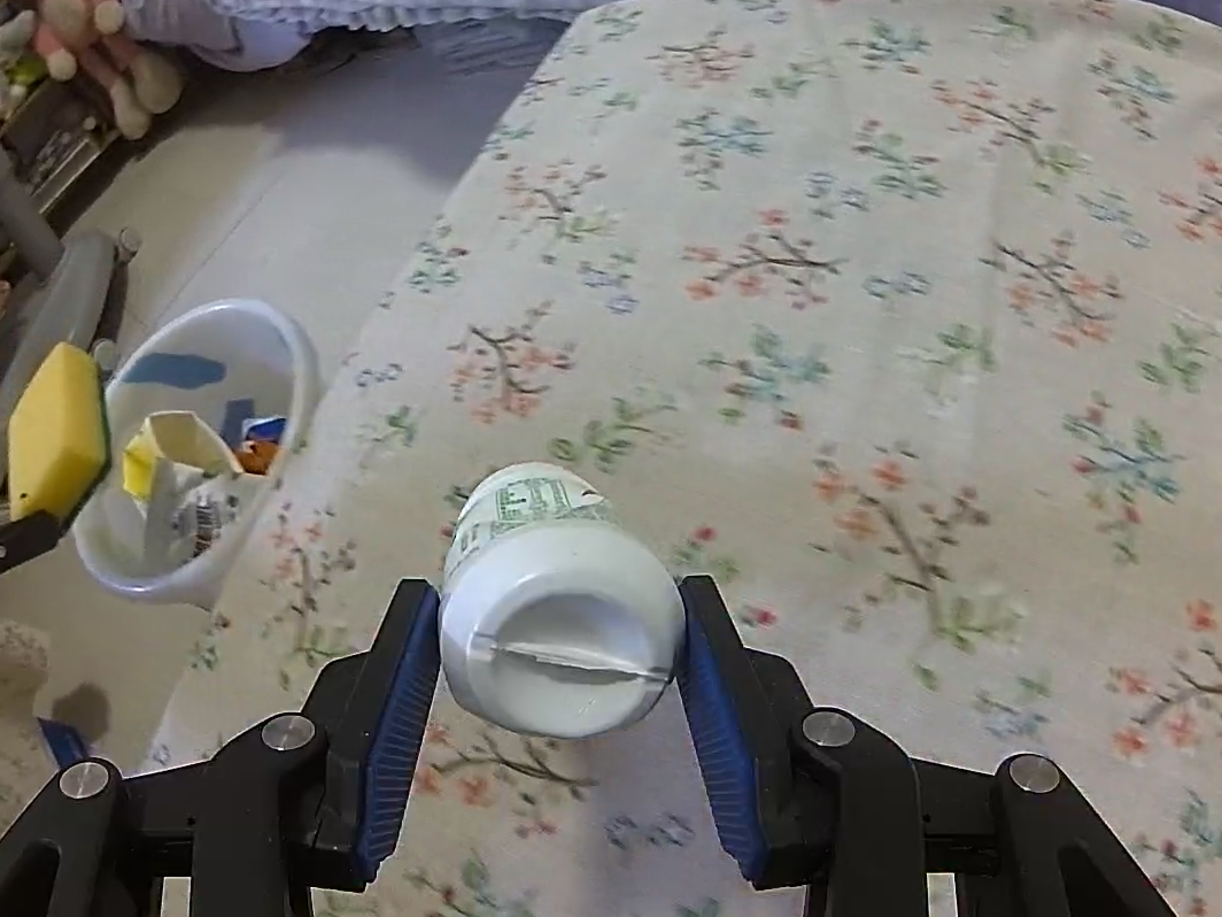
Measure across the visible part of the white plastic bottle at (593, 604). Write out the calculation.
True size ≈ 3.8 cm
Endpoints: (442, 589), (682, 613)
Size in the image = √((682 − 442)² + (613 − 589)²) = 241 px
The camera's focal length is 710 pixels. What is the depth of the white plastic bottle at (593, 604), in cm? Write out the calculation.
Distance = focal length × true size / size in the image = 710 × 3.8 / 241 = 11.2 cm
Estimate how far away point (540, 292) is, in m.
0.289
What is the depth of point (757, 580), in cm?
20.1
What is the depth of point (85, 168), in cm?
133.9
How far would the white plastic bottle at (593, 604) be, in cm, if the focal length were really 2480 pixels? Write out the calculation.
Distance = focal length × true size / size in the image = 2480 × 3.8 / 241 = 39.1 cm
